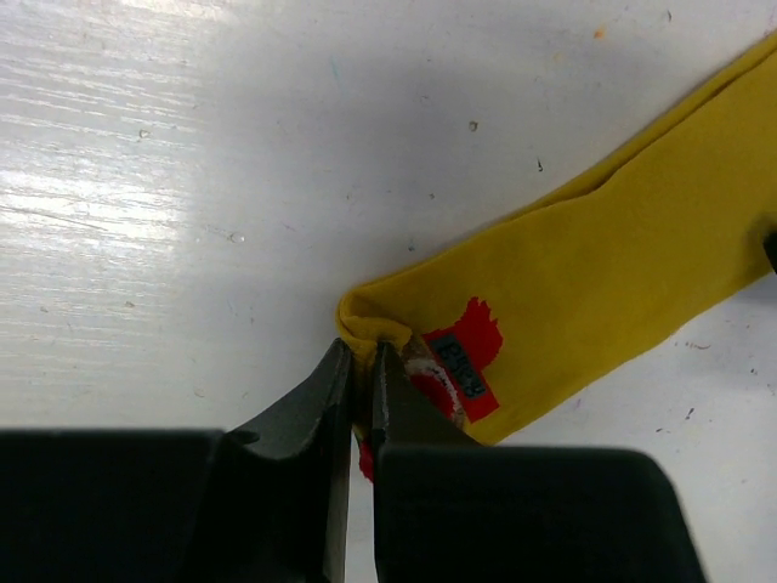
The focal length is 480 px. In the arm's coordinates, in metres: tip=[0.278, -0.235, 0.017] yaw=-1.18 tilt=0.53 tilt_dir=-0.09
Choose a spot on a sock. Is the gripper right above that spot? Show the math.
Sock: pixel (503, 324)
Where the gripper would land: (361, 335)
Gap right in the image ≈ 0.048 m
Gap up in the image ≈ 0.002 m
Image right, in the arm's axes = (cos(yaw), sin(yaw)) = (cos(-1.18), sin(-1.18)) = (0.381, -0.925)
Image up, in the arm's axes = (-sin(yaw), cos(yaw)) = (0.925, 0.381)
Move = gap right * image right + gap up * image up = 0.048 * (0.381, -0.925) + 0.002 * (0.925, 0.381) = (0.020, -0.044) m
Goal = tip + move = (0.278, -0.235) + (0.020, -0.044) = (0.298, -0.279) m
Distance to move = sqrt(0.020^2 + (-0.044)^2) = 0.048 m
Lined up (within 0.02 m)? 0.048 >= 0.02, so no
